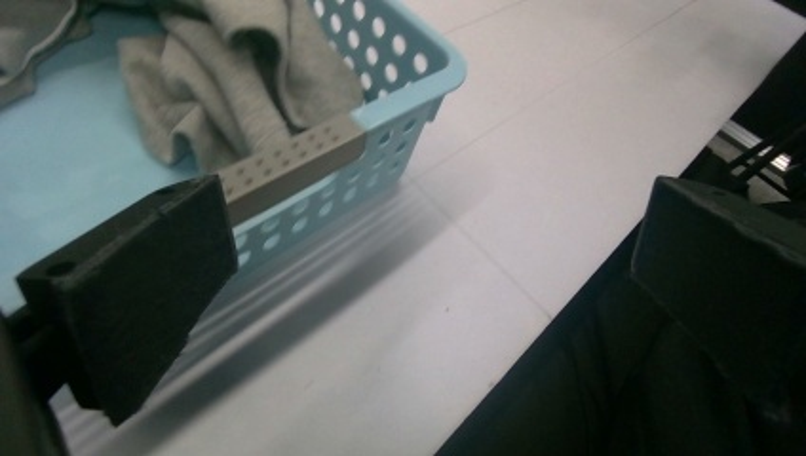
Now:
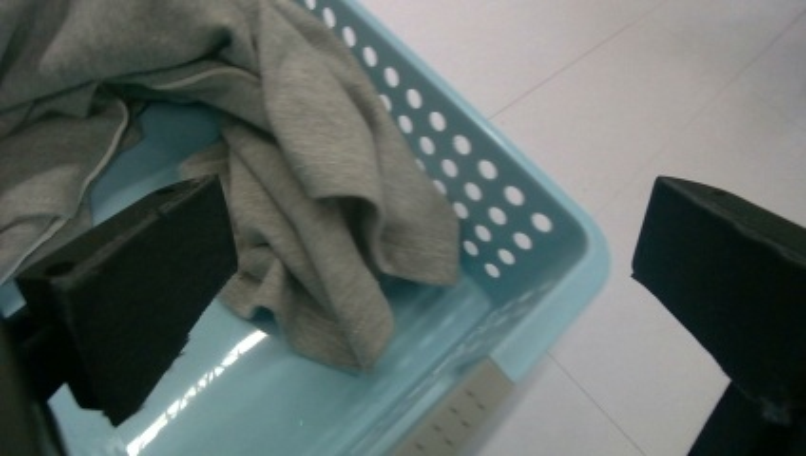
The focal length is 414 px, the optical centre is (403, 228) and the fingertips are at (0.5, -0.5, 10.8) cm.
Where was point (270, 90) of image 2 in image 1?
out of view
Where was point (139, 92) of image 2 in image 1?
out of view
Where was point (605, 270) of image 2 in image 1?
[460, 75]
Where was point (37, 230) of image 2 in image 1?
out of view
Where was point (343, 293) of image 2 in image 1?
[248, 115]
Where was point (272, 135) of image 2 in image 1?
[202, 10]
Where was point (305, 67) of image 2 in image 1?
out of view
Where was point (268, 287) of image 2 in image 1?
[188, 120]
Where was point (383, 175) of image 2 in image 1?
[292, 34]
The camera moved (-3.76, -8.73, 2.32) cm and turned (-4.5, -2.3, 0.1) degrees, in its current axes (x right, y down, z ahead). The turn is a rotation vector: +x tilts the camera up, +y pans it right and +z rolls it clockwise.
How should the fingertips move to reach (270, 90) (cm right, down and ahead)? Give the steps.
Same point in image 1: out of view, so can't triangulate
Depth ≈ 16.8 cm
Right of the camera = (x - centre x) * depth / focal length = (270 - 403) * 16.8 / 414 = -5.4 cm
Down from the camera = (y - centre y) * depth / focal length = (90 - 228) * 16.8 / 414 = -5.6 cm
From the fingertips = (right, down, depth) - fingertips = (-5.4, -5.6, 16.8) - (0.5, -0.5, 10.8) = (-5.9, -5.1, 6.0) cm
Would the fingertips close on that exact spot? no
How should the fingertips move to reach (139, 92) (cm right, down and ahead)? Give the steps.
Same point in image 1: out of view, so can't triangulate
Depth ≈ 20.5 cm
Right of the camera = (x - centre x) * depth / focal length = (139 - 403) * 20.5 / 414 = -13.1 cm
Down from the camera = (y - centre y) * depth / focal length = (92 - 228) * 20.5 / 414 = -6.7 cm
From the fingertips = (right, down, depth) - fingertips = (-13.1, -6.7, 20.5) - (0.5, -0.5, 10.8) = (-13.6, -6.2, 9.7) cm
Would the fingertips close on that exact spot? no
